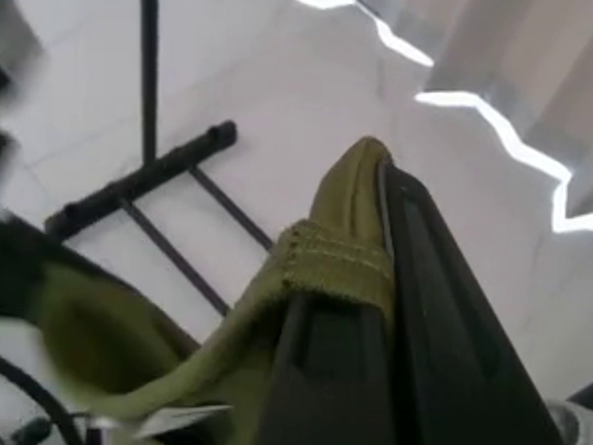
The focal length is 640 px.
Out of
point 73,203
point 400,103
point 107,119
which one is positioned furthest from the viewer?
point 400,103

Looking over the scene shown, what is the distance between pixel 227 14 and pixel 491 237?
0.790m

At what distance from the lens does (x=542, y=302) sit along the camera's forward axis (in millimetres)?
1202

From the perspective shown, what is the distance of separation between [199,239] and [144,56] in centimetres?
34.9

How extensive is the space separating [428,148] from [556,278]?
376mm

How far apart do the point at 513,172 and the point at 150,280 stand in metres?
0.810

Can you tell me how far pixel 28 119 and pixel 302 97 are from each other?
552mm

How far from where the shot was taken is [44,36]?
131.6cm

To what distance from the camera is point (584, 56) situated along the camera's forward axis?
1.204 metres

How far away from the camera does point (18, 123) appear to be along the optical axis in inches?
47.05

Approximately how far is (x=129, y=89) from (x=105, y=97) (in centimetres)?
5.1

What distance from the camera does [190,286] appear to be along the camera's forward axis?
1.080 m

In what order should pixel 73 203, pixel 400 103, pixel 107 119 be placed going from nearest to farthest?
pixel 73 203 → pixel 107 119 → pixel 400 103

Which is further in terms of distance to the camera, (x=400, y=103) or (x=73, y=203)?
(x=400, y=103)

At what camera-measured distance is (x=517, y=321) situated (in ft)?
3.800

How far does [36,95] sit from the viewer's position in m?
1.244

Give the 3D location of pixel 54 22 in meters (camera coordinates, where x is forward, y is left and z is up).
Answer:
(1.366, 0.519, 0.430)

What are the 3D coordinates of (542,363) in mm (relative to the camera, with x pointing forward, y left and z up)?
(1120, -437, -249)

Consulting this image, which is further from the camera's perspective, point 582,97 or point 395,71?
point 395,71

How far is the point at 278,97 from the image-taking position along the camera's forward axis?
136.8cm

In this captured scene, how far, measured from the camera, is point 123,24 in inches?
55.02

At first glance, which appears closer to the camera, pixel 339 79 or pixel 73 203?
pixel 73 203

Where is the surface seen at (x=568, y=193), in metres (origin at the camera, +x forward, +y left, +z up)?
(1.342, -0.583, 0.062)
